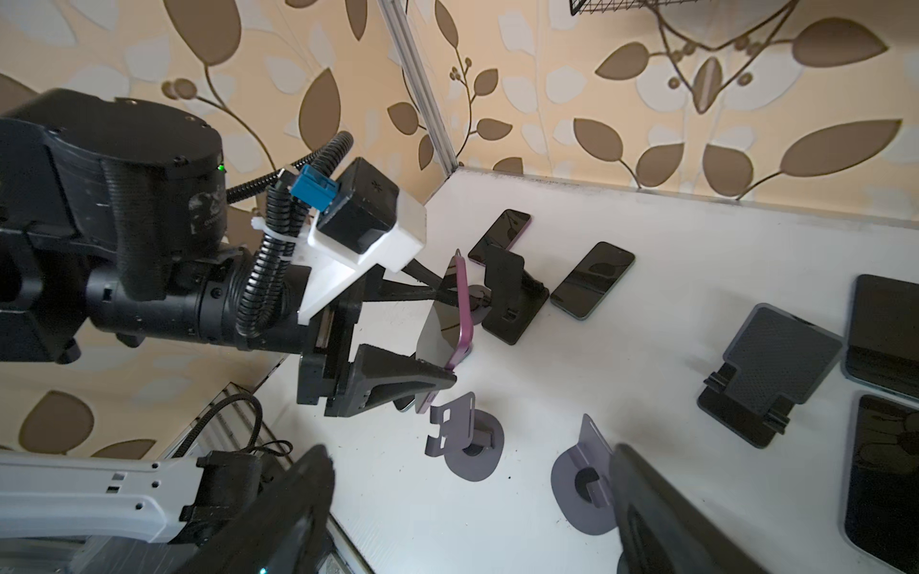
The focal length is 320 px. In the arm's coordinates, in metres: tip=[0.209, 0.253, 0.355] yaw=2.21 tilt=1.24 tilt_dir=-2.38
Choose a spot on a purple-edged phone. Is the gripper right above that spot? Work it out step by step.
Purple-edged phone: pixel (465, 308)
Where the gripper would land: (576, 566)
Gap right in the picture ≈ -0.031 m
Gap up in the picture ≈ 0.124 m
Picture right, in the arm's axes = (cos(yaw), sin(yaw)) = (cos(2.21), sin(2.21)) = (-0.597, 0.803)
Picture up, in the arm's axes = (-sin(yaw), cos(yaw)) = (-0.803, -0.597)
Move = gap right · picture right + gap up · picture up = -0.031 · (-0.597, 0.803) + 0.124 · (-0.803, -0.597) = (-0.081, -0.099) m
Target = tip + move = (0.209, 0.253) + (-0.081, -0.099) = (0.128, 0.154) m
Length of the move = √((-0.081)² + (-0.099)²) = 0.128 m
Lined up (within 0.02 m)? 0.128 ≥ 0.02, so no
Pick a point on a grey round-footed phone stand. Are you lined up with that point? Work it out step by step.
Grey round-footed phone stand: pixel (465, 437)
Where the gripper would land: (576, 566)
Gap right in the picture ≈ -0.090 m
Gap up in the picture ≈ 0.100 m
Picture right, in the arm's axes = (cos(yaw), sin(yaw)) = (cos(2.21), sin(2.21)) = (-0.597, 0.803)
Picture up, in the arm's axes = (-sin(yaw), cos(yaw)) = (-0.803, -0.597)
Move = gap right · picture right + gap up · picture up = -0.090 · (-0.597, 0.803) + 0.100 · (-0.803, -0.597) = (-0.027, -0.132) m
Target = tip + move = (0.209, 0.253) + (-0.027, -0.132) = (0.182, 0.121) m
Length of the move = √((-0.027)² + (-0.132)²) = 0.135 m
Lined up (within 0.02 m)? 0.135 ≥ 0.02, so no
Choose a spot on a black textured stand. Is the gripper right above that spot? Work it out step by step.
Black textured stand: pixel (776, 367)
Where the gripper would land: (576, 566)
Gap right in the picture ≈ 0.222 m
Gap up in the picture ≈ 0.129 m
Picture right, in the arm's axes = (cos(yaw), sin(yaw)) = (cos(2.21), sin(2.21)) = (-0.597, 0.803)
Picture up, in the arm's axes = (-sin(yaw), cos(yaw)) = (-0.803, -0.597)
Move = gap right · picture right + gap up · picture up = 0.222 · (-0.597, 0.803) + 0.129 · (-0.803, -0.597) = (-0.236, 0.101) m
Target = tip + move = (0.209, 0.253) + (-0.236, 0.101) = (-0.027, 0.354) m
Length of the move = √((-0.236)² + 0.101²) = 0.257 m
Lined up (within 0.02 m)? 0.257 ≥ 0.02, so no
